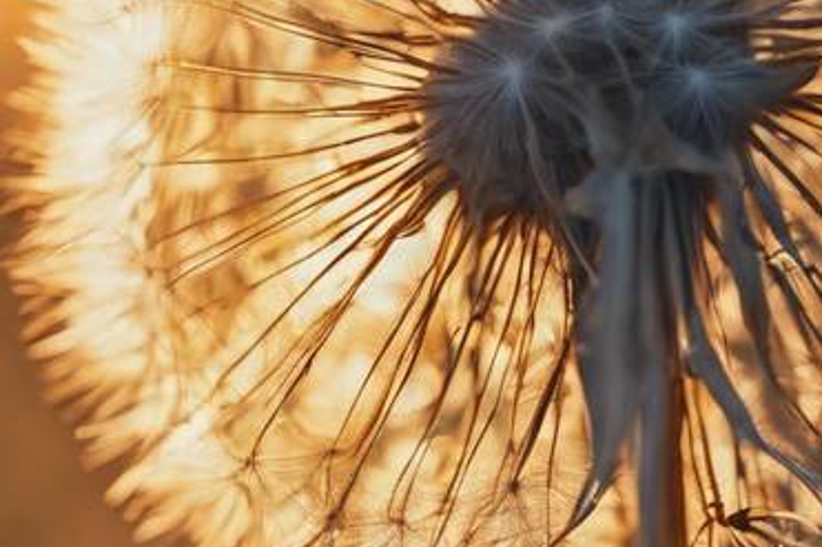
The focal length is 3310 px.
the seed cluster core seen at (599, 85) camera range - 12.7 centimetres.
